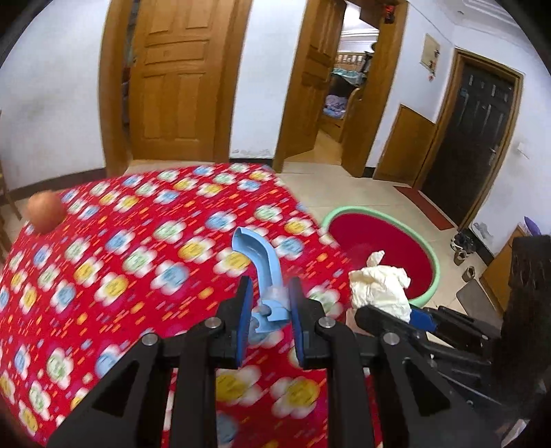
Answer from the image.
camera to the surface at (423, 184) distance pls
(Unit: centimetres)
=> about 219.2 cm
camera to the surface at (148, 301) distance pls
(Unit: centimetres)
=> about 17.5 cm
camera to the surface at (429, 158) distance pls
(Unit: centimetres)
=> about 195.0 cm
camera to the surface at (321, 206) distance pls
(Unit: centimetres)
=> about 144.3 cm
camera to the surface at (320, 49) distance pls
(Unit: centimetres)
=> about 141.3 cm
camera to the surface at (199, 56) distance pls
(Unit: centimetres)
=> about 109.4 cm
